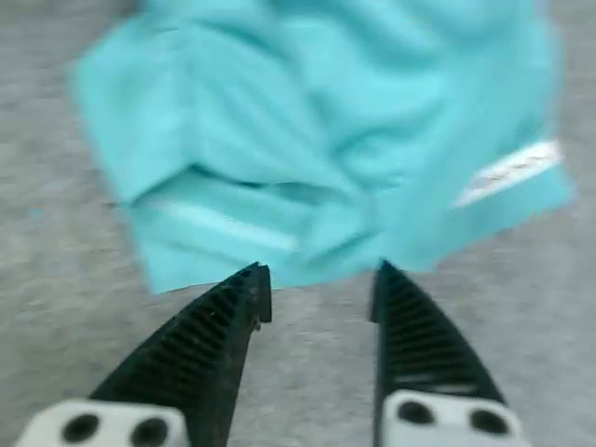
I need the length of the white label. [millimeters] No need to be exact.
About 54 millimetres
